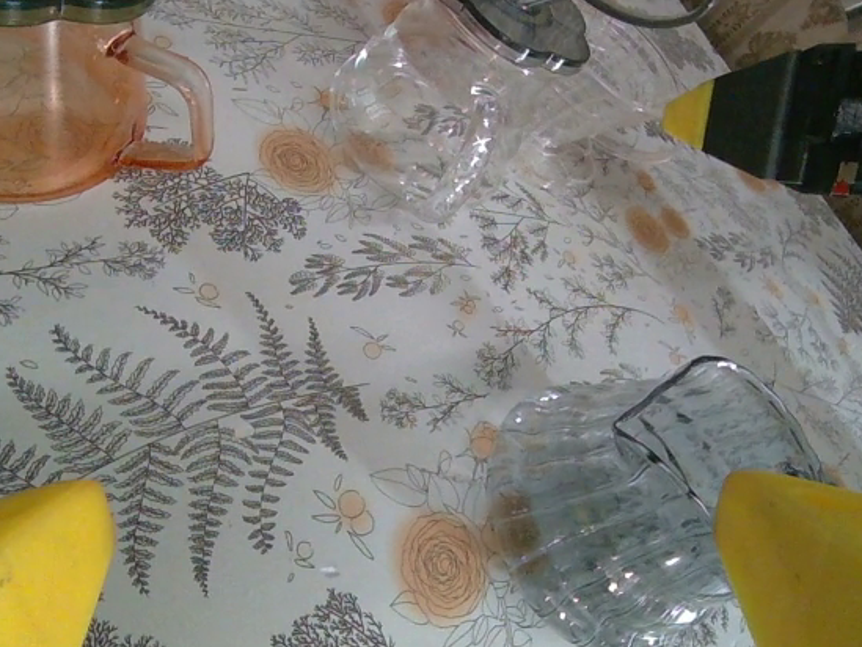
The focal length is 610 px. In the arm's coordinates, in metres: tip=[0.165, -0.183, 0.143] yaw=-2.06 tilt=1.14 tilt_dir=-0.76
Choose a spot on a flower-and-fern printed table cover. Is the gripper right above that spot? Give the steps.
Flower-and-fern printed table cover: at (286, 366)
Going straight down, the gripper lands at: (202, 609)
Offset right in the image ≈ 0.018 m
Offset up in the image ≈ 0.088 m
Image right, in the arm's axes = (cos(yaw), sin(yaw)) = (cos(-2.06), sin(-2.06)) = (-0.470, -0.883)
Image up, in the arm's axes = (-sin(yaw), cos(yaw)) = (0.883, -0.470)
Move = offset right × image right + offset up × image up = 0.018 × (-0.470, -0.883) + 0.088 × (0.883, -0.470) = (0.069, -0.057) m
Goal = tip + move = (0.165, -0.183) + (0.069, -0.057) = (0.234, -0.240) m
Distance to move = √(0.069² + (-0.057)²) = 0.089 m
Lined up (within 0.02 m)? 0.089 ≥ 0.02, so no
